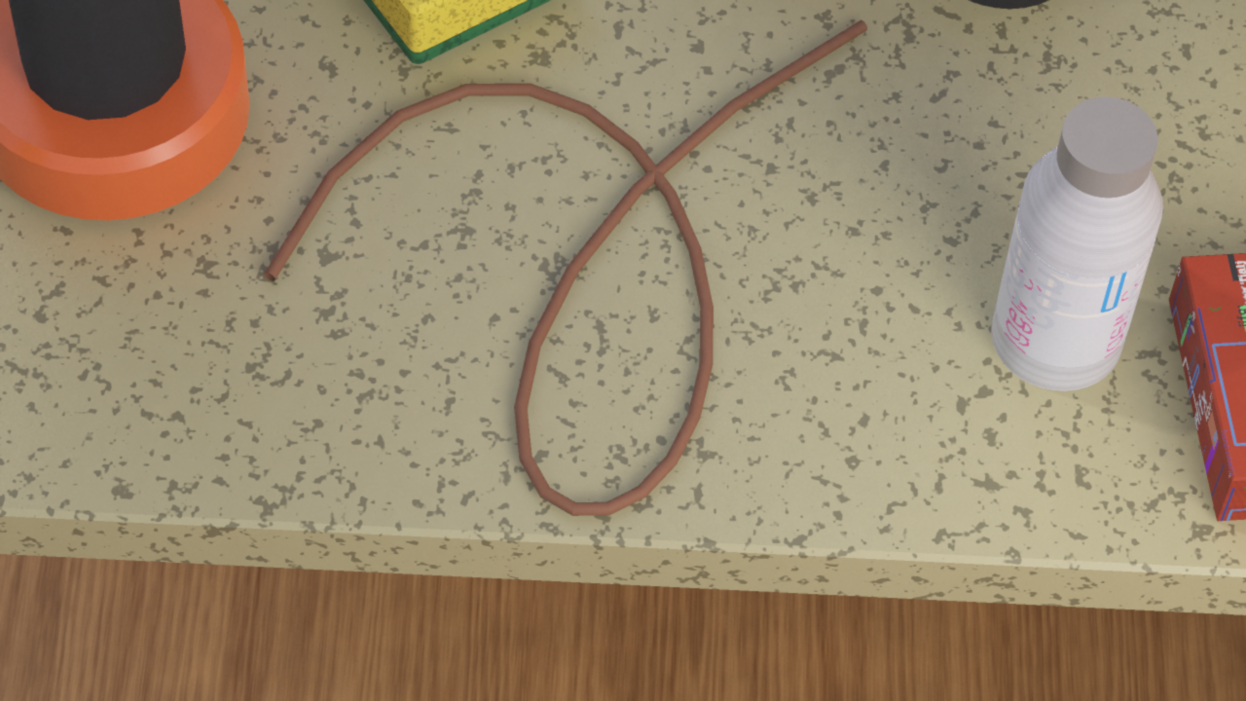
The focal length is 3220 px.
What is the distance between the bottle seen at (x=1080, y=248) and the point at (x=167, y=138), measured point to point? 31.2 cm
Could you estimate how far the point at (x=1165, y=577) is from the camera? 106.1 cm
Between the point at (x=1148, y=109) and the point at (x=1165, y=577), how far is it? 19.0 cm
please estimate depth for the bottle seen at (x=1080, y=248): 102.5 cm
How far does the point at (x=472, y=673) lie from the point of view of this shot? 184.7 cm
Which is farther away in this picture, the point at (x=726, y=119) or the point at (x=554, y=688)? The point at (x=554, y=688)
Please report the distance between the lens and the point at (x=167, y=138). 109.6 cm
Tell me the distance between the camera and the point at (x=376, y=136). 113.7 cm
